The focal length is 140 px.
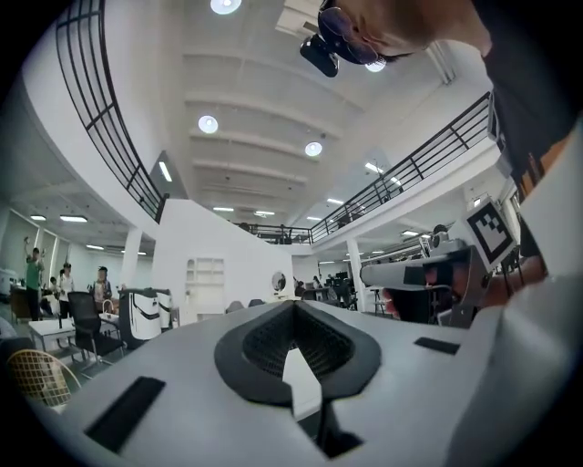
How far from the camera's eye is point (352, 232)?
416.6 centimetres

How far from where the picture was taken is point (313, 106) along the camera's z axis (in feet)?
10.328

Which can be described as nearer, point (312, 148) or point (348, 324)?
point (348, 324)

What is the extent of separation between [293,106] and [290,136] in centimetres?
106.6

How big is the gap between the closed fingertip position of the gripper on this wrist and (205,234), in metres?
4.005

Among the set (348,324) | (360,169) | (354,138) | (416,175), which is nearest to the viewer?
(348,324)

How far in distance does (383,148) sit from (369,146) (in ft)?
1.511

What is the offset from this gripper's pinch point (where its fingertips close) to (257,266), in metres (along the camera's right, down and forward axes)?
(-1.023, 0.910, 3.638)

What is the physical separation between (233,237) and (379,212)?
3.996 m

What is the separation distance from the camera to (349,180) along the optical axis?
5.075 meters

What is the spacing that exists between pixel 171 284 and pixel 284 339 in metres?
3.937

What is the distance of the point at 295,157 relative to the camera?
487.8 centimetres

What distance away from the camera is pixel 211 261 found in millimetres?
3188

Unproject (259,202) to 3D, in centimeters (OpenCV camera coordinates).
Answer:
(-173.4, -151.9, 677.7)

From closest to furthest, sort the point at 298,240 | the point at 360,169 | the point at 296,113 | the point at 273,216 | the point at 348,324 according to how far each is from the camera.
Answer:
the point at 348,324, the point at 296,113, the point at 360,169, the point at 298,240, the point at 273,216

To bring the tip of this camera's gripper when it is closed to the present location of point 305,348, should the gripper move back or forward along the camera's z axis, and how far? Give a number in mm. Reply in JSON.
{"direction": "back", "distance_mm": 25}

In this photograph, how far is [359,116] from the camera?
3442mm

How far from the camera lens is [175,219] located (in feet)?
10.075

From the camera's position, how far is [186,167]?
159.35 inches

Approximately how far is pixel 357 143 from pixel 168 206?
20.318 feet

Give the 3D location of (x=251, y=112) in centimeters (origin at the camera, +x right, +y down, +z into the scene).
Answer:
(-124.5, -361.8, 325.7)

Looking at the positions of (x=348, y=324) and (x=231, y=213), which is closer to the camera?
(x=348, y=324)

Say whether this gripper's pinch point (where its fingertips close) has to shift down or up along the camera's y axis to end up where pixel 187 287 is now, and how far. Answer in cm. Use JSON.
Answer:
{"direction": "down", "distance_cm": 126.7}

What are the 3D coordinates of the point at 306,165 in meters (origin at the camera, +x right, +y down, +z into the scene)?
(0.535, -2.719, 5.204)

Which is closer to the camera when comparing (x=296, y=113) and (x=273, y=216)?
(x=296, y=113)

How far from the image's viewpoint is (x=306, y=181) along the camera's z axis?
5975 millimetres

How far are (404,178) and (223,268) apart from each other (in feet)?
17.398
